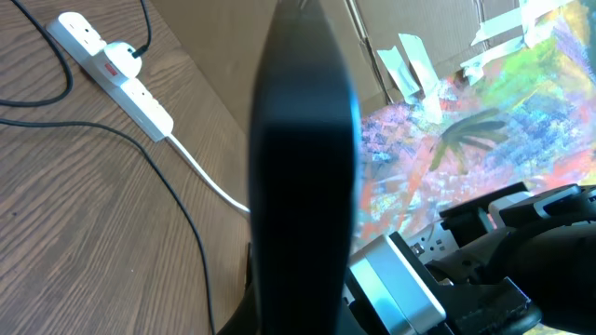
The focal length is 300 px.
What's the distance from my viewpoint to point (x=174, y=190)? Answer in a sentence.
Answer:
From where the picture was taken, point (x=174, y=190) is about 49.1 centimetres away.
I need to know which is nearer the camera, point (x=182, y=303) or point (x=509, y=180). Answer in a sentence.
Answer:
Between point (x=182, y=303) and point (x=509, y=180), the one closer to the camera is point (x=182, y=303).
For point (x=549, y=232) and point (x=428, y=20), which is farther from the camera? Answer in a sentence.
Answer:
Given point (x=549, y=232) and point (x=428, y=20), the farther one from the lens is point (x=428, y=20).
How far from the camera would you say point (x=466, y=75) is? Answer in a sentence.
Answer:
The image puts point (x=466, y=75) at a depth of 92.7 centimetres.
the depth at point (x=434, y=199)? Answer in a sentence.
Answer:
From the viewpoint of this photo, point (x=434, y=199) is 120.5 centimetres away.
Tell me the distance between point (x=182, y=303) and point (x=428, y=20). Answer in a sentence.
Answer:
As the crow flies, point (x=182, y=303) to point (x=428, y=20) is 88.7 centimetres.
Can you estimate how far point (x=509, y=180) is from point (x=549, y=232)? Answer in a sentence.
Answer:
In the real scene, point (x=549, y=232) and point (x=509, y=180) are separated by 122.7 centimetres, point to point.
